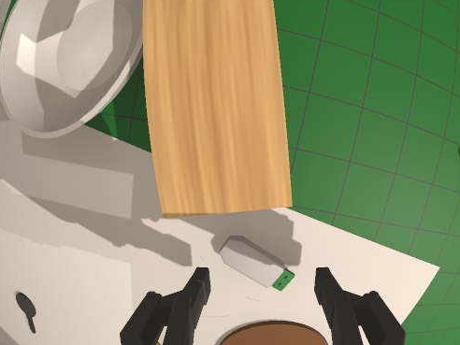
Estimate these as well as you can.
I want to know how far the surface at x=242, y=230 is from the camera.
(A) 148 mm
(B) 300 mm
(A)
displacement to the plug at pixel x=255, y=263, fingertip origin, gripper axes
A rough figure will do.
4 mm left, 8 mm up, 7 mm forward
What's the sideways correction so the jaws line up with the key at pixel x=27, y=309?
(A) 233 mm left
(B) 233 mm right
(A)
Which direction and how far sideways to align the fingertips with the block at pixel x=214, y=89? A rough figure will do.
15 mm left
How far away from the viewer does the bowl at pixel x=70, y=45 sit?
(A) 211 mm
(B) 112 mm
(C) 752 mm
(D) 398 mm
(B)
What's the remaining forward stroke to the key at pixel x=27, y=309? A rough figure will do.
12 mm
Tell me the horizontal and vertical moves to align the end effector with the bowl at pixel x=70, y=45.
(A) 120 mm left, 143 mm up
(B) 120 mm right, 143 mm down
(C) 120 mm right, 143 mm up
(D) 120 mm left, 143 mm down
(A)
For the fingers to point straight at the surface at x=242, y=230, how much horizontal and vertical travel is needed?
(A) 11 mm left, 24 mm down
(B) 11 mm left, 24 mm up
(B)
